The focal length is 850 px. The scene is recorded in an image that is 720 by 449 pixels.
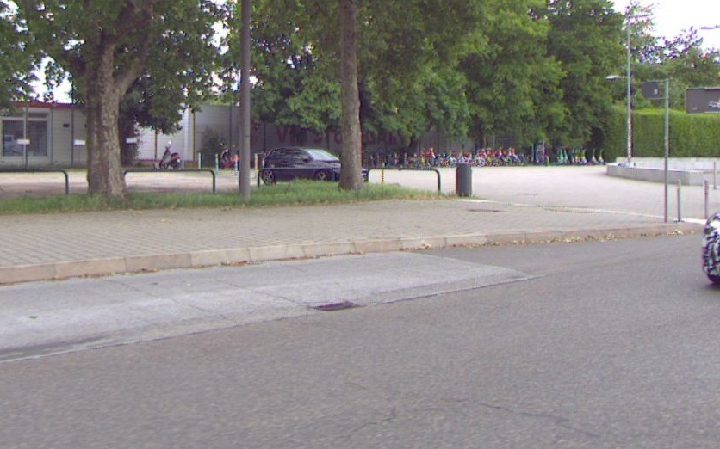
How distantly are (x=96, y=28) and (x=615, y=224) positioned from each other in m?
12.0

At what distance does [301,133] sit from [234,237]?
138 ft

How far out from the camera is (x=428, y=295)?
9434mm

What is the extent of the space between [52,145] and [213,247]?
34.9 meters

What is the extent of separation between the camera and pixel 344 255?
12349 millimetres

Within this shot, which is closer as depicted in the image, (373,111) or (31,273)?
(31,273)

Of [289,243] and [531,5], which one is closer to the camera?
[289,243]

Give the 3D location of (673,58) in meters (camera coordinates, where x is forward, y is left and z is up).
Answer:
(85.41, -28.47, 15.10)

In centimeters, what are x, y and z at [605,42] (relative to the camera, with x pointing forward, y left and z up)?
(6606, -1760, 1292)

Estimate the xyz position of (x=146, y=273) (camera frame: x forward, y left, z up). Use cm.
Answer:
(1000, 253, -58)

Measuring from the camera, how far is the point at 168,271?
10213 millimetres

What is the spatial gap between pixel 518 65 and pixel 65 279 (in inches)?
2029

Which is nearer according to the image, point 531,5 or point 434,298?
point 434,298

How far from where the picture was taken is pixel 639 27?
84.4 metres

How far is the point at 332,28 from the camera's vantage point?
1097 inches

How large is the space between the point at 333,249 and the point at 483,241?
117 inches

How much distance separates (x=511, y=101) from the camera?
191 ft

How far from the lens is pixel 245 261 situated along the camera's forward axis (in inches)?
445

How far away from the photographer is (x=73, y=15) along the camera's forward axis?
654 inches

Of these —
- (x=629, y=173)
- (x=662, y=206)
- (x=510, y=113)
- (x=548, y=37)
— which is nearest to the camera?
(x=662, y=206)

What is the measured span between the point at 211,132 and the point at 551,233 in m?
34.3

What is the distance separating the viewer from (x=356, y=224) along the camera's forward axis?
47.6 ft

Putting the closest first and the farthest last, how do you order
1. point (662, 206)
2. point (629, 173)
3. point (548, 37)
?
point (662, 206), point (629, 173), point (548, 37)
